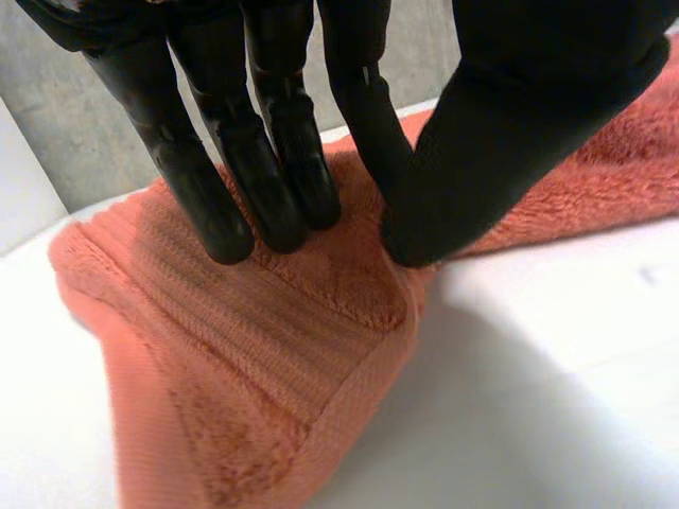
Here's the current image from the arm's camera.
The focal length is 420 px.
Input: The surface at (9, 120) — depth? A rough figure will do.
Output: 516 millimeters
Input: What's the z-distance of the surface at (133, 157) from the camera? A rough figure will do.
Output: 571 millimeters
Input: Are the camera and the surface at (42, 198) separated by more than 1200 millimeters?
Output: no
